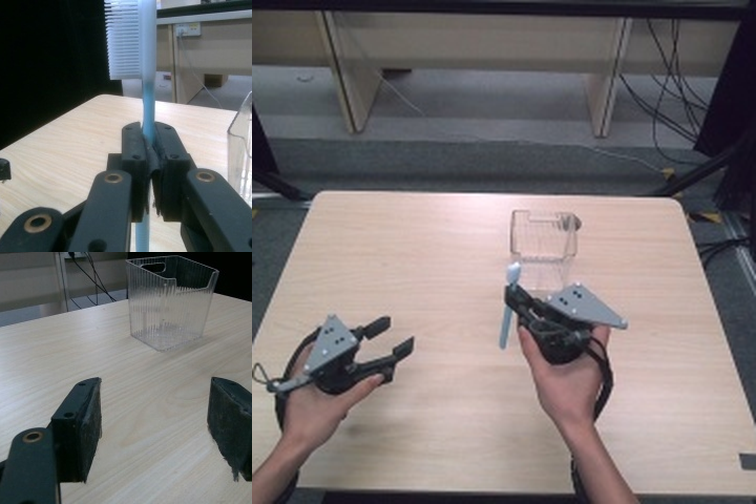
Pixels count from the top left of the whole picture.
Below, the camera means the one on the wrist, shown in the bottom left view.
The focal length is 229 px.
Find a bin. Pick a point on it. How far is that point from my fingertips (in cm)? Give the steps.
Where the fingertips would meet: at (157, 393), depth ~ 11.4 cm
Bin: at (169, 301), depth ~ 29.7 cm
Ahead = object depth - fingertip depth = 29.7 - 11.4 = 18.3 cm
Right of the fingertips ~ 3.2 cm
Down from the fingertips ~ -10.7 cm
Straight-line distance = sqrt(ahead**2 + right**2 + down**2) = sqrt(18.3**2 + 3.2**2 + (-10.7)**2) = 21.4 cm
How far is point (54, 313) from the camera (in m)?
1.80
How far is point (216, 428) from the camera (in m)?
0.09
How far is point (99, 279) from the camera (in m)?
1.67
